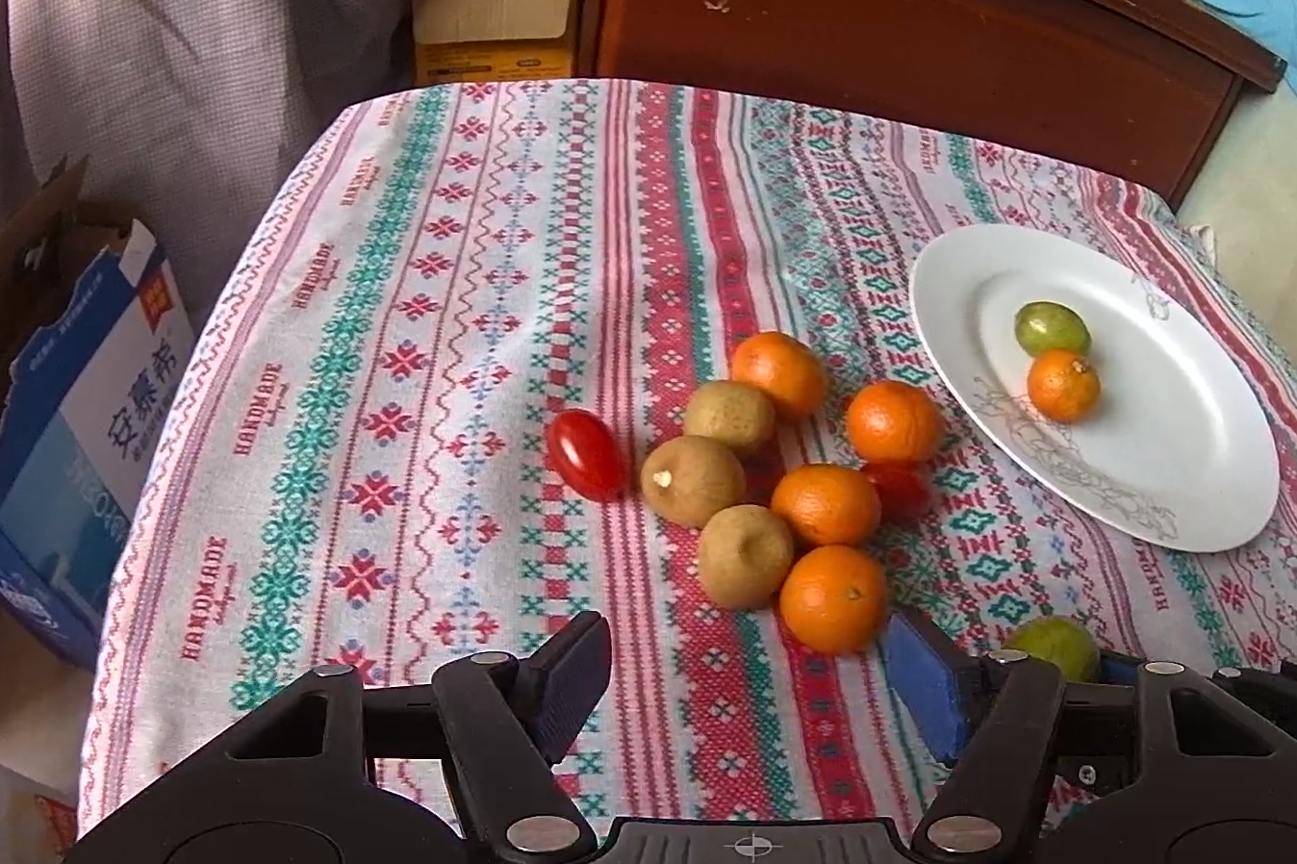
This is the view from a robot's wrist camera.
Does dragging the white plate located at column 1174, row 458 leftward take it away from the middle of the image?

no

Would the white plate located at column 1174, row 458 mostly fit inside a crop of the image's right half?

yes

